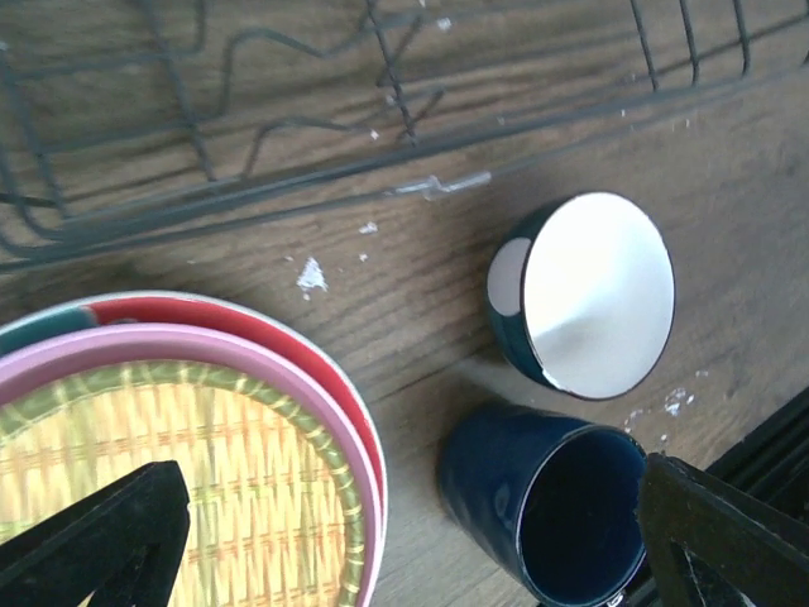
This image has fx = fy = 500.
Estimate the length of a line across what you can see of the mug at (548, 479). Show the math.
Real size ≈ 8.0 cm
Opposite edges: (524, 584), (563, 416)
Size in pixels = √((563 - 524)² + (584 - 416)²) = 172 px
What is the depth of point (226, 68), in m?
0.247
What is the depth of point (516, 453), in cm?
24.0
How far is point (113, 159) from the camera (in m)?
0.226
